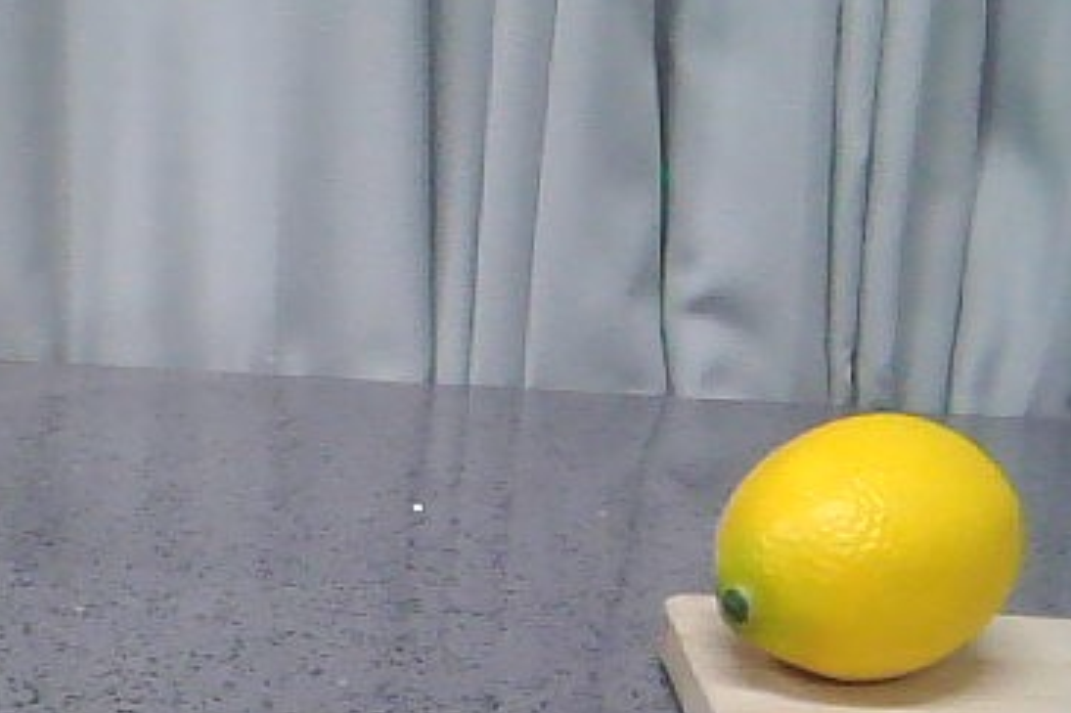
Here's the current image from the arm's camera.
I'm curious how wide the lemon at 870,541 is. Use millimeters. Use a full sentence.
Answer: The real-world width of the lemon at 870,541 is close to 78 mm.
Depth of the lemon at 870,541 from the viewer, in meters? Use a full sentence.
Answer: Relative to the camera, the lemon at 870,541 sits at a depth of 0.350 m.
